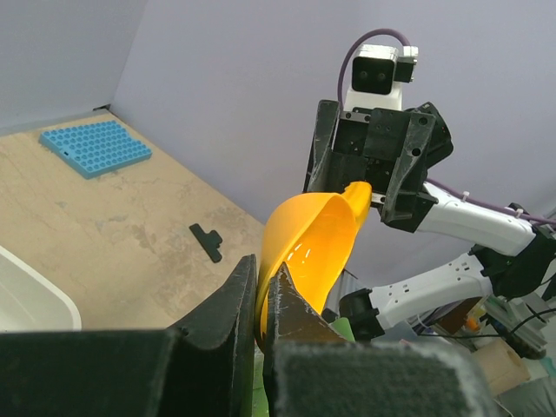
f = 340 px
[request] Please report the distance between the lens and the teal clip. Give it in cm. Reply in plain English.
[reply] I don't see the teal clip anywhere in the frame.
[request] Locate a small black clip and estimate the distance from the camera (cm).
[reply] (205,241), 71.0 cm
